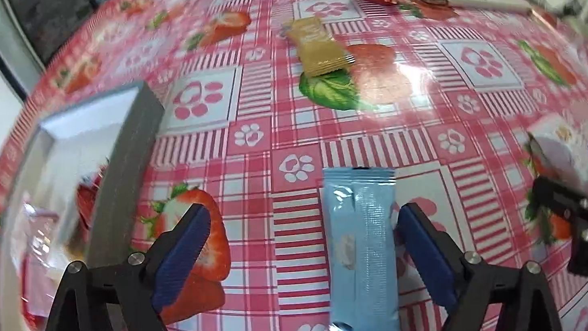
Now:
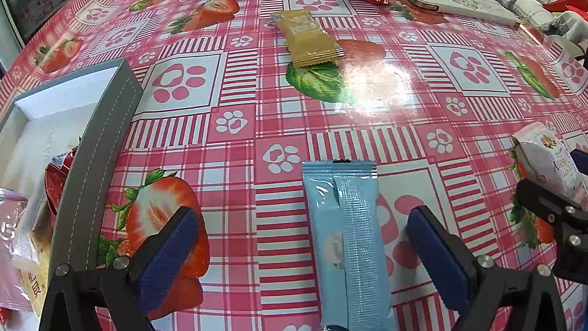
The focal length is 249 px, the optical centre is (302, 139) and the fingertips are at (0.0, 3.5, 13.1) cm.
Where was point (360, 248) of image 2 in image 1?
[372, 251]
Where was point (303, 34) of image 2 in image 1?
[313, 43]
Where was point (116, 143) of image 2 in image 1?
[142, 161]
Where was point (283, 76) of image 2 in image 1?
[296, 86]
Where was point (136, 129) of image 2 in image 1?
[160, 146]
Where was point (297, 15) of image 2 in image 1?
[307, 24]
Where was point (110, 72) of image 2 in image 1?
[132, 92]
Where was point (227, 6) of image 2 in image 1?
[239, 20]
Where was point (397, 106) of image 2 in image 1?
[408, 109]
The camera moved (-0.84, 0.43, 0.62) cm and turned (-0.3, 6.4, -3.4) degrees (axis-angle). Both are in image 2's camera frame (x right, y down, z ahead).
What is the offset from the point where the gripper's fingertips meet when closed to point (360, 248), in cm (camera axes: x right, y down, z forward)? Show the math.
Same point in image 1: (372, 251)
Lens distortion: significant, but it mostly cancels in the depth
Without the rotation = (372, 251) rotated by (0.3, -6.4, 3.4) degrees = (336, 250)
Disparity in x = 336 - 360 = -24 px
Pixels from centre = 336 - 302 = 34 px
Depth = (focal length · move right - pixels from centre · move ahead) / disparity = (249 · (-0.84) - 34 · 0.62) / (-24) = (-209.16 - 21.08) / (-24) = -230.24 / (-24) = 9.6 cm
Right of the camera ≈ 2.4 cm
Down from the camera ≈ 4.6 cm
Offset = (right, down, depth) - fingertips = (2.4, 4.6, 9.6) - (0.0, 3.5, 13.1) = (2.4, 1.1, -3.5) cm
Would closing now pinch that exact spot? maybe
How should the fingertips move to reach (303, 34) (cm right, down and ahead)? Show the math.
Same point in image 1: (313, 43)
Lens distortion: small
Without the rotation = (313, 43) rotated by (0.3, -6.4, 3.4) degrees = (291, 41)
Disparity in x = 291 - 303 = -12 px
Pixels from centre = 291 - 302 = -11 px
Depth = (focal length · move right - pixels from centre · move ahead) / disparity = (249 · (-0.84) - (-11) · 0.62) / (-12) = (-209.16 - (-6.82)) / (-12) = -202.34 / (-12) = 16.9 cm
Right of the camera ≈ 0.0 cm
Down from the camera ≈ -7.6 cm
Offset = (right, down, depth) - fingertips = (0.0, -7.6, 16.9) - (0.0, 3.5, 13.1) = (0.0, -11.1, 3.8) cm
Would closing now pinch that exact spot? no
